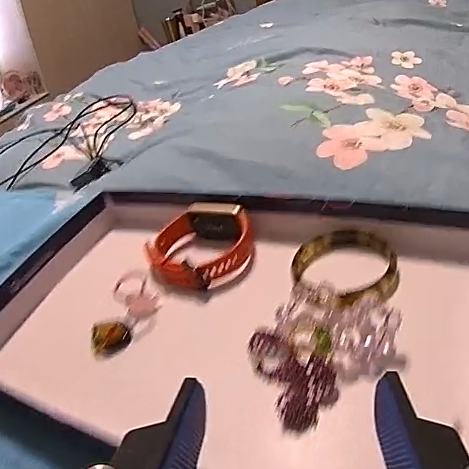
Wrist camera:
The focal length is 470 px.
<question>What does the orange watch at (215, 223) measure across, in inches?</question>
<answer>2.7</answer>
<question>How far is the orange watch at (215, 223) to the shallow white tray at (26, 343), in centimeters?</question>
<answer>15.3</answer>
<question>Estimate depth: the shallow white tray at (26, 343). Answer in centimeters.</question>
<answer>27.1</answer>
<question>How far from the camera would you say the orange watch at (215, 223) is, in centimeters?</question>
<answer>31.2</answer>
